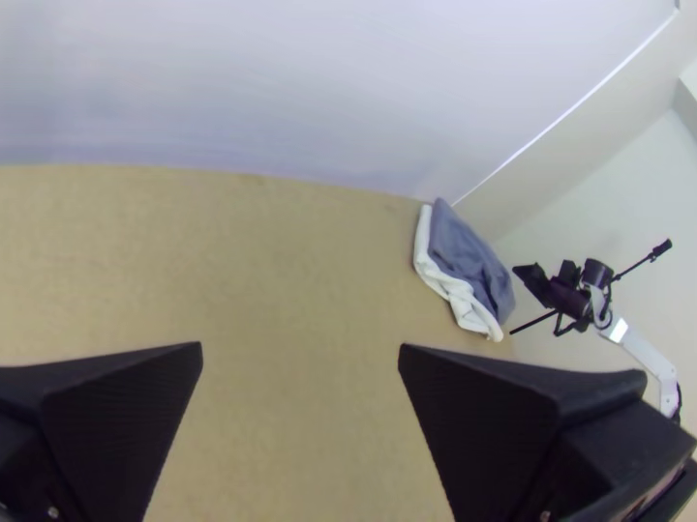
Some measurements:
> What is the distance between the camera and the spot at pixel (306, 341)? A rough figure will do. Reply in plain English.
Roughly 41 centimetres from the viewpoint.
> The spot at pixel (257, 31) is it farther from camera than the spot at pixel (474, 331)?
no
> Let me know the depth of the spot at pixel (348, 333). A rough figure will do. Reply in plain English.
Roughly 47 centimetres from the viewpoint.
